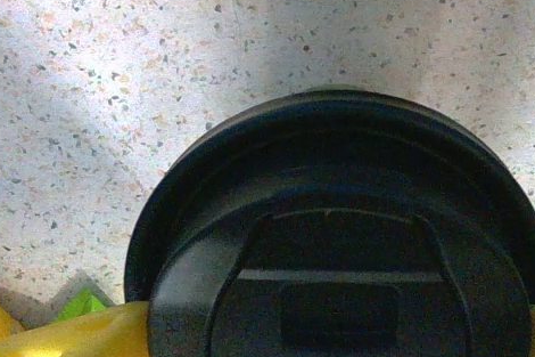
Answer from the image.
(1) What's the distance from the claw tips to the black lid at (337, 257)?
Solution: About 1.0 in from the black lid at (337, 257).
